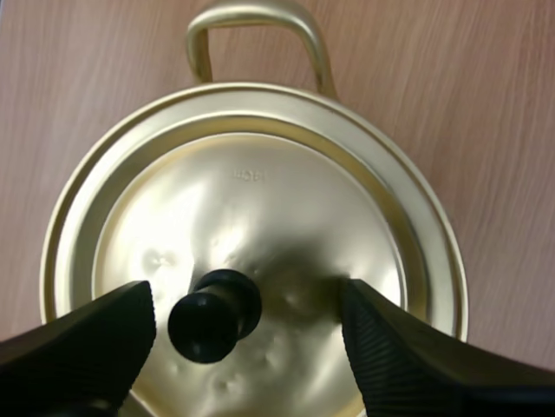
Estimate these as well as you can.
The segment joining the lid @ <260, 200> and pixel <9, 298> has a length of 23 centimeters.
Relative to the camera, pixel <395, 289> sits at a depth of 13 centimeters.
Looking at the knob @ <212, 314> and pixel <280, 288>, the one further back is pixel <280, 288>.
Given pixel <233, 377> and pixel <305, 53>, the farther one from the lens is pixel <305, 53>.
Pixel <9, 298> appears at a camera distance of 24 centimeters.
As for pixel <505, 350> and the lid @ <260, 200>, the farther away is pixel <505, 350>.
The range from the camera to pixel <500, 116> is 18 centimeters.
